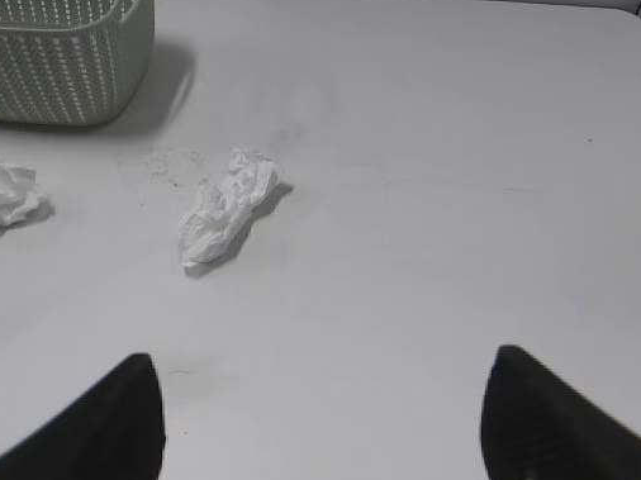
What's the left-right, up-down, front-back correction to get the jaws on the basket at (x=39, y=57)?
left 18.4 cm; up 3.1 cm; forward 34.2 cm
